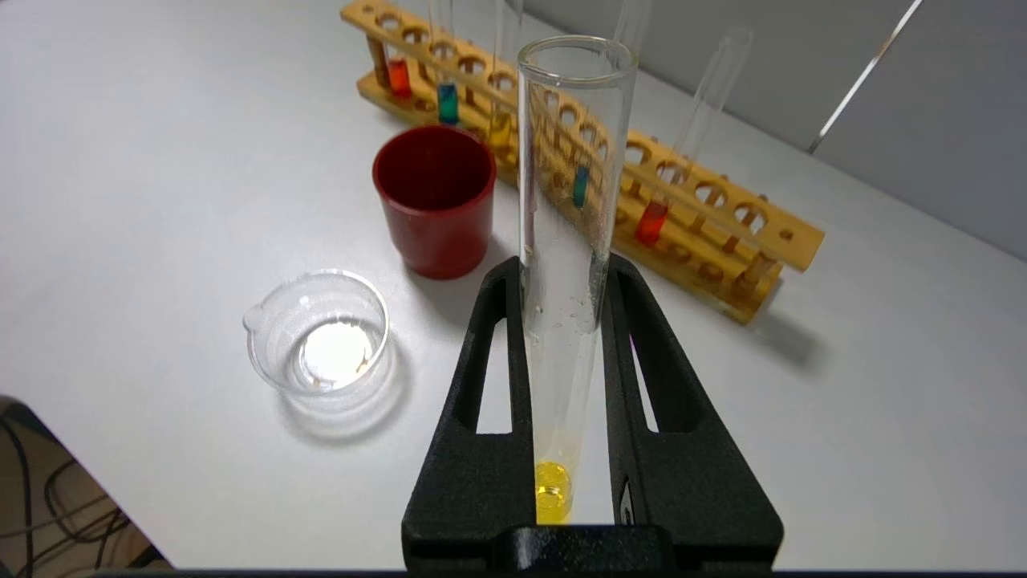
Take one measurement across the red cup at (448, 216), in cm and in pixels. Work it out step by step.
Real size ≈ 11.0 cm
Opposite edges: (420, 127), (466, 273)
Apparent size = √((466 − 420)² + (273 − 127)²) = 153 px
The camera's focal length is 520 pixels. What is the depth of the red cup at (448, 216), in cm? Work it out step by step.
Distance = focal length × real size / apparent size = 520 × 11.0 / 153 = 37.4 cm
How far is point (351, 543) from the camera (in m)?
0.308
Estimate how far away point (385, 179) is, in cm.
35.6
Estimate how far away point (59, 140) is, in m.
0.456
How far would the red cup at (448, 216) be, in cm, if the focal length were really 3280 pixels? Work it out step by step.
Distance = focal length × real size / apparent size = 3280 × 11.0 / 153 = 235.8 cm
